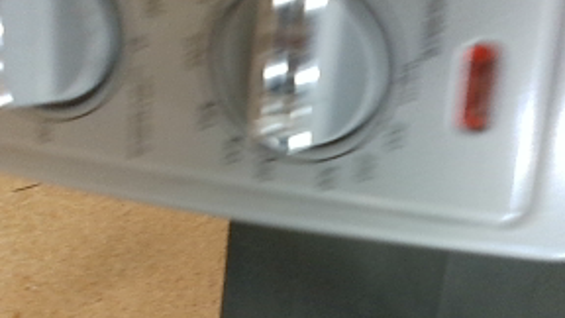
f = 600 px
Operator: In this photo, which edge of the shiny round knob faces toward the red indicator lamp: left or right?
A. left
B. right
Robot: B.
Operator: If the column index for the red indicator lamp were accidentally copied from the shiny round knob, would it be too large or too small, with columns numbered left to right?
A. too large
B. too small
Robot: B.
